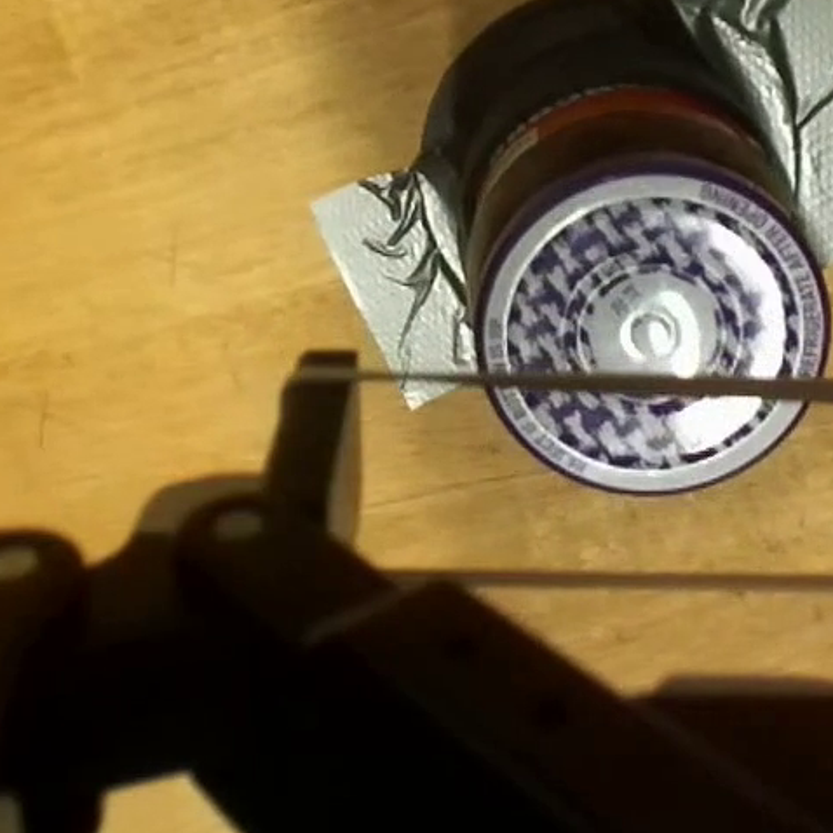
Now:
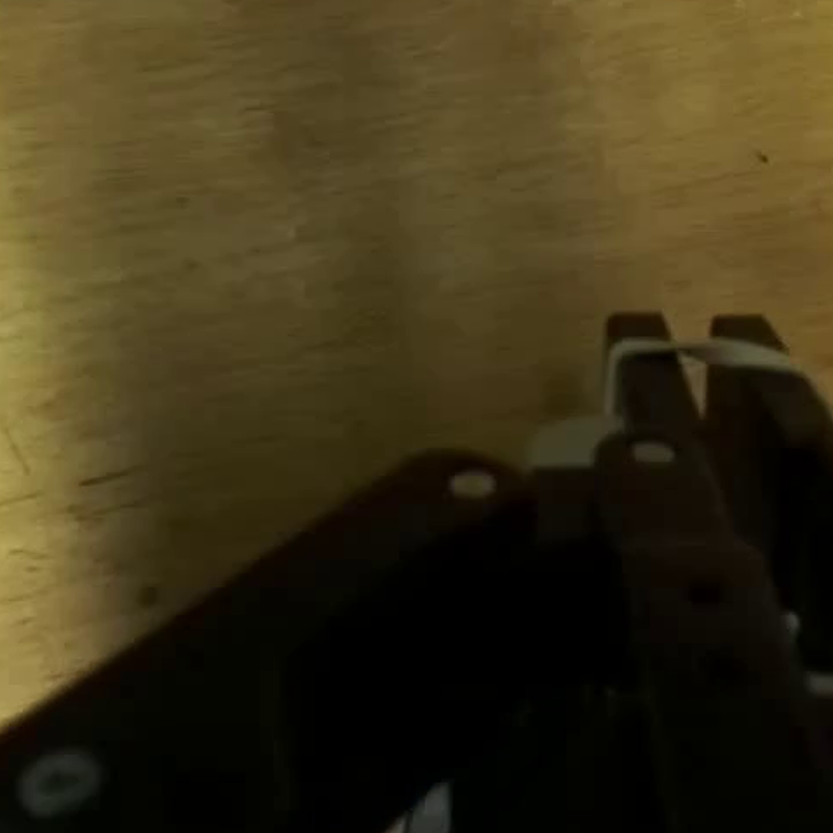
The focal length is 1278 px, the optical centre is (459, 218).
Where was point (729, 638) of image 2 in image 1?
on the gripper
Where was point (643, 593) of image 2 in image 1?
on the gripper
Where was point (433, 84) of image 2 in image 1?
out of view
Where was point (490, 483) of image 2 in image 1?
on the gripper
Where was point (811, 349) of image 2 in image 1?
out of view
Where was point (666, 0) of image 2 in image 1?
out of view
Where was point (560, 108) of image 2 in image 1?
out of view
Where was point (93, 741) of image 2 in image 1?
on the gripper
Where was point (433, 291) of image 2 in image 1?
out of view
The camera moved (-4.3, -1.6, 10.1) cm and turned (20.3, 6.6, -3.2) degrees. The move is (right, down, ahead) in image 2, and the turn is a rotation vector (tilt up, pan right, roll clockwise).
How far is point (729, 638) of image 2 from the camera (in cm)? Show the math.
Match in image 1: it moves with the camera, so can't triangulate
Depth by eye ≈ 9.2 cm
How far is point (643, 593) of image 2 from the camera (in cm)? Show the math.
Match in image 1: it moves with the camera, so can't triangulate
Depth by eye ≈ 9.8 cm
